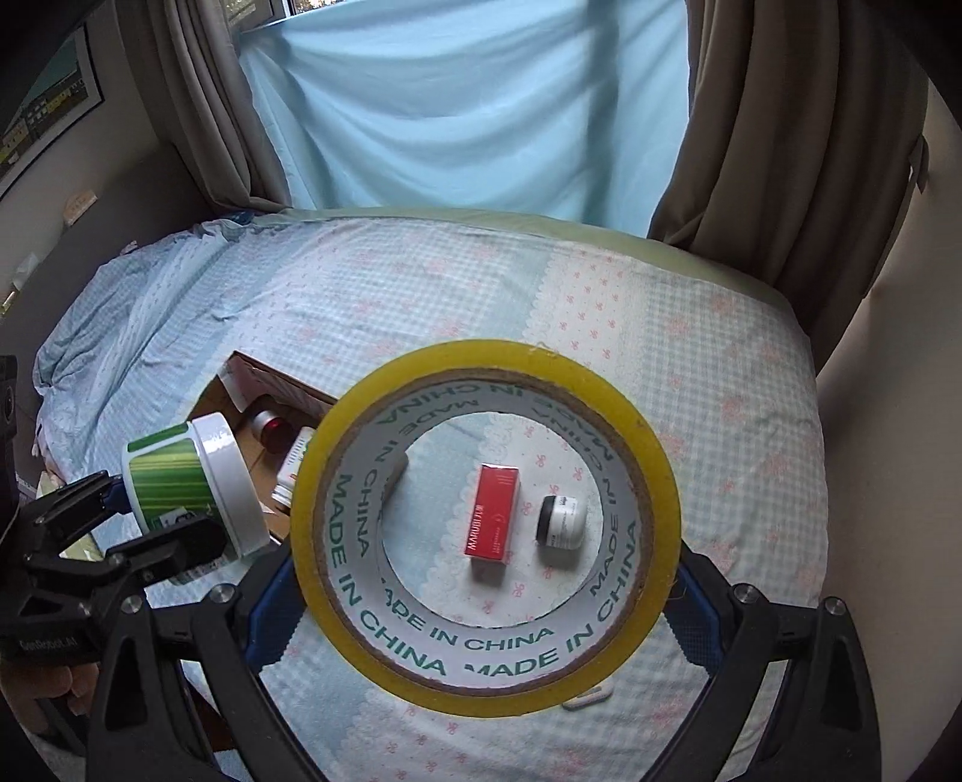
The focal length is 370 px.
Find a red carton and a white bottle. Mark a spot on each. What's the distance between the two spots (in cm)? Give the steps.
Red carton: pixel (489, 527), depth ≈ 36.4 cm
White bottle: pixel (282, 492), depth ≈ 40.2 cm
Gap in the image plane ≈ 25.5 cm
Depth gap = 40.2 − 36.4 = 3.8 cm
Total distance = √(gap in the image plane² + depth gap²) = √(25.5² + 3.8²) = 25.8 cm
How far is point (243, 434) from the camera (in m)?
0.494
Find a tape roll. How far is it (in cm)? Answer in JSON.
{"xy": [439, 663], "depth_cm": 8.4}
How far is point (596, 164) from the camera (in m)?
0.710
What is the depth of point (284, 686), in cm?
30.4
